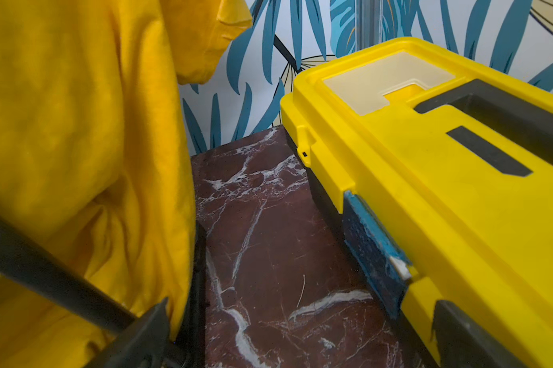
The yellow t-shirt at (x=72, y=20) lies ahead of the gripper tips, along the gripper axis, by 11.2 centimetres.
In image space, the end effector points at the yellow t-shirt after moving up.
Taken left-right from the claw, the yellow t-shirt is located 13.5 centimetres left.
